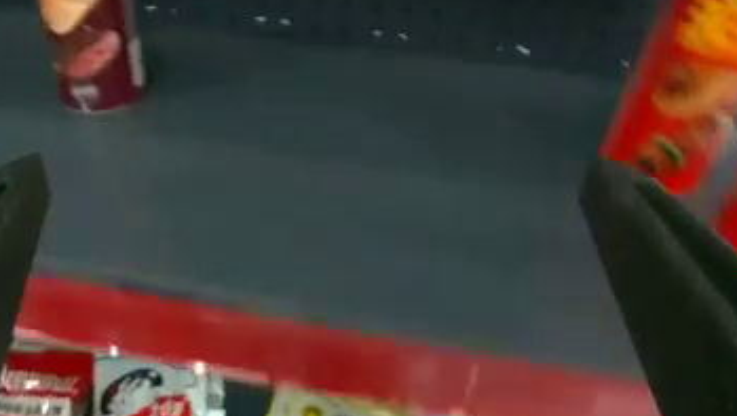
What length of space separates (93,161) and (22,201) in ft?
1.184

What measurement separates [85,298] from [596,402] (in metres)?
0.272

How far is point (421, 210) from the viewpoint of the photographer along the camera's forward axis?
0.448 meters

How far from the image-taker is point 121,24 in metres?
0.453

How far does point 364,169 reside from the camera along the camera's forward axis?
1.546ft

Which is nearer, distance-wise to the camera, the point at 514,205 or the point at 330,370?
the point at 330,370

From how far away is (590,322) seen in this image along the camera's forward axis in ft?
1.303

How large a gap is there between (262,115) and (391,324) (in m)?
0.202

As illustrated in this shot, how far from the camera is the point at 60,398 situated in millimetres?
706

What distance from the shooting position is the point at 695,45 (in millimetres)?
413

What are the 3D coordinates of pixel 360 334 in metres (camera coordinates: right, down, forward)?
(-0.005, 0.066, 0.370)

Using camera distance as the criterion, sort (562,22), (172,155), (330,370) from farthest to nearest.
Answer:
1. (562,22)
2. (172,155)
3. (330,370)

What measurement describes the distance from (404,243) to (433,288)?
3.6 centimetres

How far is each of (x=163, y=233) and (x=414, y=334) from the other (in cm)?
15.5

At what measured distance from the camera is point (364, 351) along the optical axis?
36.9 cm

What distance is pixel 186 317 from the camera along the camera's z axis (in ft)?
1.200

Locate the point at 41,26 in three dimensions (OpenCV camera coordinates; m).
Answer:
(-0.281, -0.157, 0.571)

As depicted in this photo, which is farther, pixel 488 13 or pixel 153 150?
pixel 488 13

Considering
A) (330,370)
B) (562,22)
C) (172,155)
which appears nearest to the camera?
(330,370)

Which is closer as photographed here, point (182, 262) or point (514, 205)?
point (182, 262)

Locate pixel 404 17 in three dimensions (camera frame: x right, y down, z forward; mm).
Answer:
(28, -154, 580)

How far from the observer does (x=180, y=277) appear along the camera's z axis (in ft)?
1.245

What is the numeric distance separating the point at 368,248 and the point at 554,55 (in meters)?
0.269
